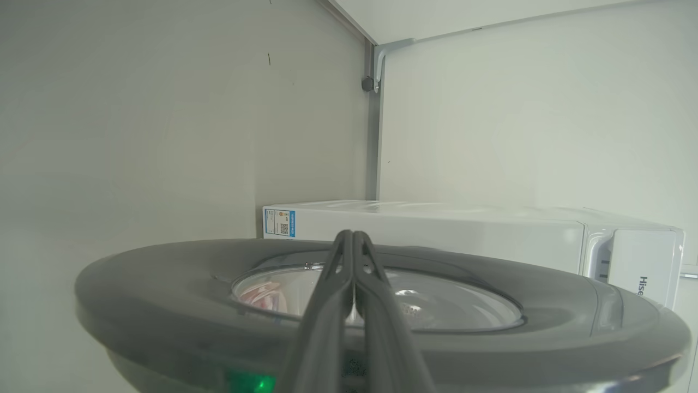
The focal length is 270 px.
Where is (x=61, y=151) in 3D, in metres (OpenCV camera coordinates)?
(-0.406, -0.053, 0.356)

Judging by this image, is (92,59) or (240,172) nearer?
(92,59)

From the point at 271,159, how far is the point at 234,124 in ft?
0.434

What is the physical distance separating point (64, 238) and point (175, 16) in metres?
0.411

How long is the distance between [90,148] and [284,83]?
0.444m

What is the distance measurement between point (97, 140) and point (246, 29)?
15.08 inches

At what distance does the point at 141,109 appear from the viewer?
0.439 meters

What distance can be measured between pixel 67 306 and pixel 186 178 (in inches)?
10.32

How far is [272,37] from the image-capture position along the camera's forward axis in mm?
657

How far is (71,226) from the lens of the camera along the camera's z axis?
0.371 metres

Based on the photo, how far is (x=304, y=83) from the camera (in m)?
0.765

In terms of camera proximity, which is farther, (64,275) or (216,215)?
(216,215)

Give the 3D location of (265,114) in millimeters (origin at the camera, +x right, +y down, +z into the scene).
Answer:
(-207, -184, 662)

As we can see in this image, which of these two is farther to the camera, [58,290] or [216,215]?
[216,215]

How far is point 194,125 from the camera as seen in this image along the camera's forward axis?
52.0cm

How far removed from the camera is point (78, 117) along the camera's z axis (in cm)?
36.8

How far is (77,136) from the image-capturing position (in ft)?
1.213

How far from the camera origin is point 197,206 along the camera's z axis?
0.535m

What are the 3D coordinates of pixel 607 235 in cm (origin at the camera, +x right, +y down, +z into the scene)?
(32.0, 5.8, 31.6)

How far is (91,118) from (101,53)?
0.102 m

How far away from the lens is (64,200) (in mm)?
362
